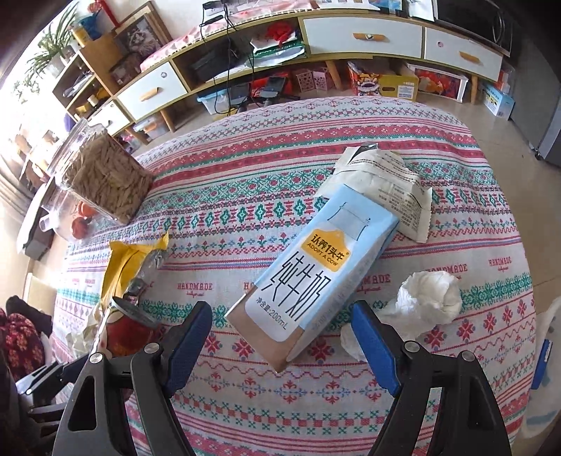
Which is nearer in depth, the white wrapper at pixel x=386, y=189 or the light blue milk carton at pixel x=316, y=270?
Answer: light blue milk carton
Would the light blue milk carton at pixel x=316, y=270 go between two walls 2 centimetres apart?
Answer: No
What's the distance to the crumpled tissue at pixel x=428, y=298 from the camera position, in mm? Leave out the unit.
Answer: 102
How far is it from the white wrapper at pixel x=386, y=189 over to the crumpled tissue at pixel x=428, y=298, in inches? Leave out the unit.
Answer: 3.4
